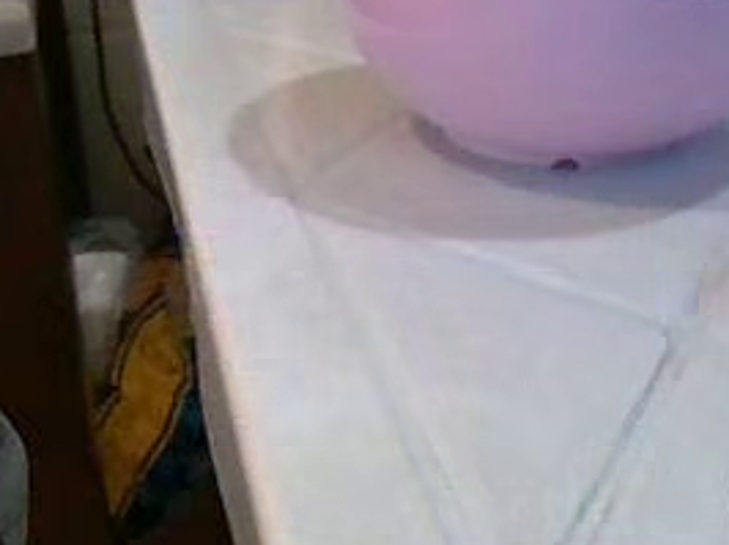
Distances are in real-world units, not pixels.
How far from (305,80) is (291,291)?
0.14m

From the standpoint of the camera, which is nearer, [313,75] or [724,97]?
[724,97]

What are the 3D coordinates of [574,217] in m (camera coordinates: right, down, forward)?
(0.052, -0.013, 0.285)

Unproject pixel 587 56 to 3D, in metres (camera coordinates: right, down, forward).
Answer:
(0.050, -0.049, 0.263)

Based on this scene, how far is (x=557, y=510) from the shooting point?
0.19m

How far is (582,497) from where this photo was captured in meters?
0.19

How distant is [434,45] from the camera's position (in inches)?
11.13

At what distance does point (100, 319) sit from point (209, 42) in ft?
1.89

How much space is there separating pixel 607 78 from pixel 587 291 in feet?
0.17

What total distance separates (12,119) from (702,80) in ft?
0.98

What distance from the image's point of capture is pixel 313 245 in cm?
27.4

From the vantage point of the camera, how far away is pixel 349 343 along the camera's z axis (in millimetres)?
233

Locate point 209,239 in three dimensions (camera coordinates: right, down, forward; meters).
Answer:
(-0.039, -0.008, 0.278)

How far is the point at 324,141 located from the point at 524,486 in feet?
0.54

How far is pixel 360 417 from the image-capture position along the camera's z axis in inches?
8.25

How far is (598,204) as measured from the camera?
0.959ft

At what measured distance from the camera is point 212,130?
1.125 feet

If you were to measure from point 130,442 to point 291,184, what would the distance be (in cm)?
63.8

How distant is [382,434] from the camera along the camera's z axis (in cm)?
20.5
